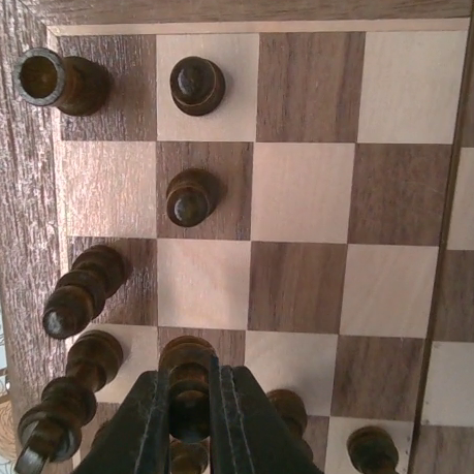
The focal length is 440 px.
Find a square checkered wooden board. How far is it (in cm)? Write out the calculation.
Position in the image: (397, 271)
Edge pixels: (303, 398), (316, 22)
Apparent size = √((316 − 303)² + (398 − 22)²) = 376 px
Real size ≈ 11.9 cm
Distance = focal length × real size / apparent size = 440 × 11.9 / 376 = 13.9 cm
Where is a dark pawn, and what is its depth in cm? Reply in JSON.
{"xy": [196, 74], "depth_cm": 10.6}
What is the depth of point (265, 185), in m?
0.136
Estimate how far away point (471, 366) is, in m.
0.143
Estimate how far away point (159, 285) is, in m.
0.147
